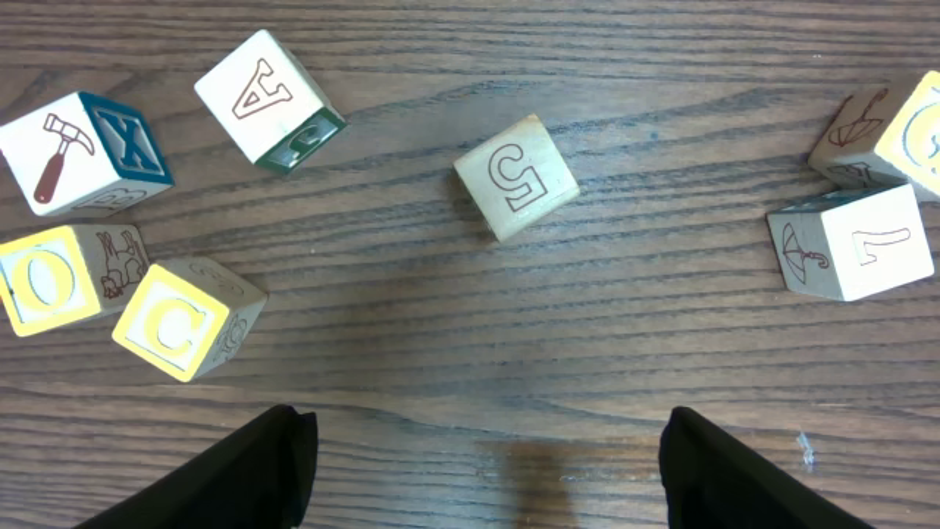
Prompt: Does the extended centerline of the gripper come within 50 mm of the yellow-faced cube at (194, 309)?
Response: No.

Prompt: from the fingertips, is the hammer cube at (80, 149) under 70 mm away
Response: No.

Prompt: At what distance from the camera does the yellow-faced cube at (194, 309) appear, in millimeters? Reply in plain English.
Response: The range from the camera to the yellow-faced cube at (194, 309) is 151 mm.

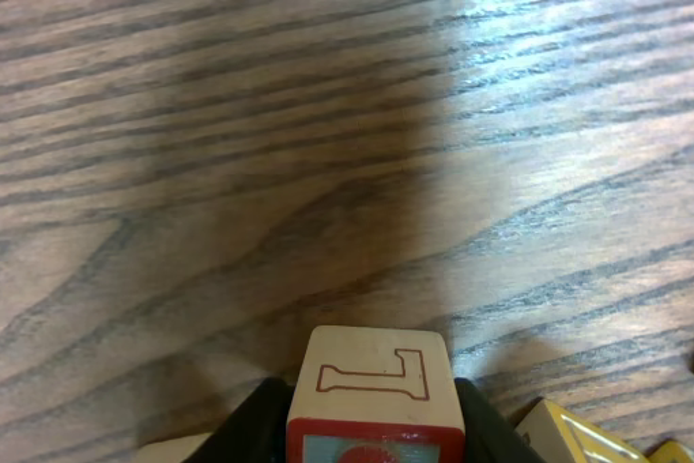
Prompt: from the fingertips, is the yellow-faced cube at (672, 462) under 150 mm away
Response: Yes.

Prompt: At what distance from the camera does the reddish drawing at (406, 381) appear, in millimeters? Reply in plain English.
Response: The range from the camera to the reddish drawing at (406, 381) is 81 mm.

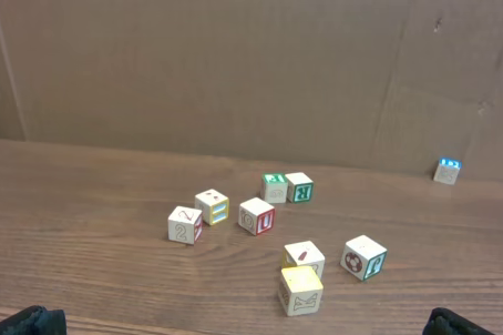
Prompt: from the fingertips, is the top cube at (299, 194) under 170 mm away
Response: No.

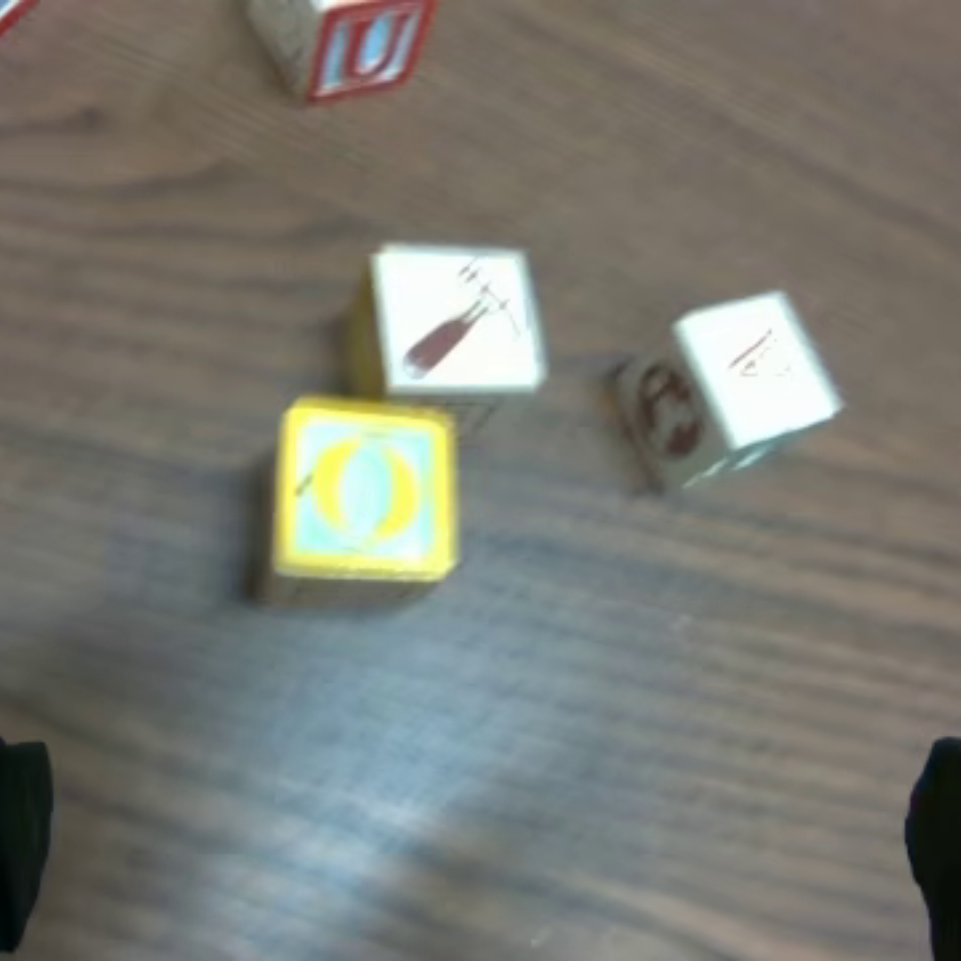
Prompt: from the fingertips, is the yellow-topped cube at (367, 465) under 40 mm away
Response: No.

